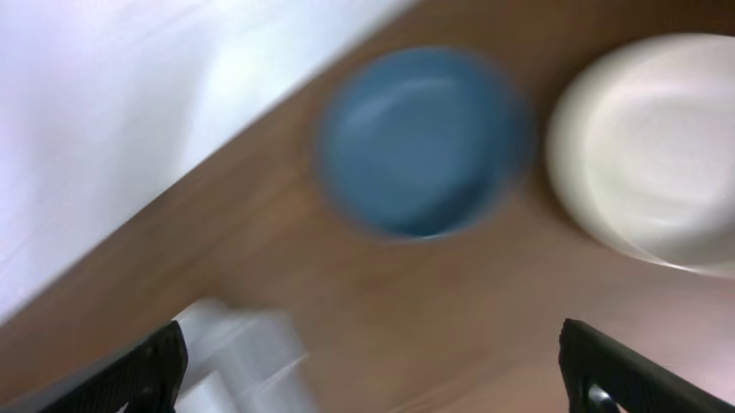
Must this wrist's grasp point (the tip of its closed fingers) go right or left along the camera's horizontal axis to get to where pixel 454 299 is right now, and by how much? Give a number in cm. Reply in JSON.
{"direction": "right", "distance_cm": 9.4}

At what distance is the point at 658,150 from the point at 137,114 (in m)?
0.52

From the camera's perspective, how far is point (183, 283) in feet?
1.59

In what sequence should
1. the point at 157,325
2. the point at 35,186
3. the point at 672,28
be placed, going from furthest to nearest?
the point at 157,325
the point at 35,186
the point at 672,28

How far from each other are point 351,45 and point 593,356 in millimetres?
449

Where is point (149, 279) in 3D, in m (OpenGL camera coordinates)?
(-0.290, -0.101, -0.501)

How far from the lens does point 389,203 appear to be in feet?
1.37

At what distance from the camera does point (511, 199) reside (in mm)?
384

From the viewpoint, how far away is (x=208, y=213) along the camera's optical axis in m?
0.49

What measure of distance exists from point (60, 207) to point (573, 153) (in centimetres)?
57.7

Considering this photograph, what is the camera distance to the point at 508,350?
368 mm

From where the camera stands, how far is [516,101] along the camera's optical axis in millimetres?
394

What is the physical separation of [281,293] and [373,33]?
1.087ft

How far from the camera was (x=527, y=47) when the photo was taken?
0.40 metres

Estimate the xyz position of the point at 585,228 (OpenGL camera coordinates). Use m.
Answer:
(0.216, -0.023, -0.362)

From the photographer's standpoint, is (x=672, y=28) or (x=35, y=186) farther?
(x=35, y=186)

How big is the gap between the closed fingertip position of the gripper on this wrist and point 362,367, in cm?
34.3

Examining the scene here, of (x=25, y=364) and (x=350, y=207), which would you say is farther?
(x=25, y=364)

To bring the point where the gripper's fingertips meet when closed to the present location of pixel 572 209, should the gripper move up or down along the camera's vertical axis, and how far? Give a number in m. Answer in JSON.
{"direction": "up", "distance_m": 0.031}

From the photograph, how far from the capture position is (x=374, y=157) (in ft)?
1.41

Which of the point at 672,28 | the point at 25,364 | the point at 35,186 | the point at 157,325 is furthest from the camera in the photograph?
the point at 25,364

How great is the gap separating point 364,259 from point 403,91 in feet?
0.65

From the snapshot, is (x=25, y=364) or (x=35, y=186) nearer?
(x=35, y=186)

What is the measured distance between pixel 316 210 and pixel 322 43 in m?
0.20

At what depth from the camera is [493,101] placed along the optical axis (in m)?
0.40

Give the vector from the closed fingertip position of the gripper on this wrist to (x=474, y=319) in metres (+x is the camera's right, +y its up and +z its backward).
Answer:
(0.113, -0.082, -0.285)

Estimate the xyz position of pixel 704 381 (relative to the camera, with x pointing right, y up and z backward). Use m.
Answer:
(0.295, -0.153, -0.321)
